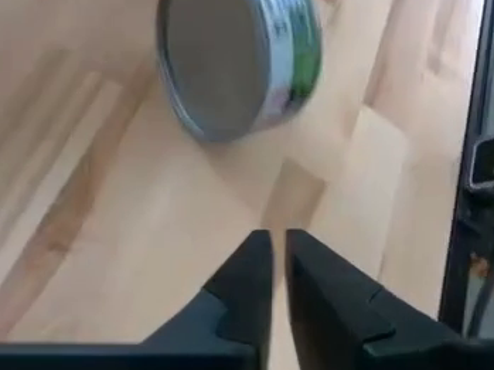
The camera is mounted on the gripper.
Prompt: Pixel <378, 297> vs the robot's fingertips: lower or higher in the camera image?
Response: Lower

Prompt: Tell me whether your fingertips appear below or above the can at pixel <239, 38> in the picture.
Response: Below

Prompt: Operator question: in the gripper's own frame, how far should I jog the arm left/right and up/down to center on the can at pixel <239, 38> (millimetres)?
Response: Left by 11 mm / up by 43 mm

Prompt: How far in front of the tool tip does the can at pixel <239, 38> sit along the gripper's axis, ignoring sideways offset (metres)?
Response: 0.096 m

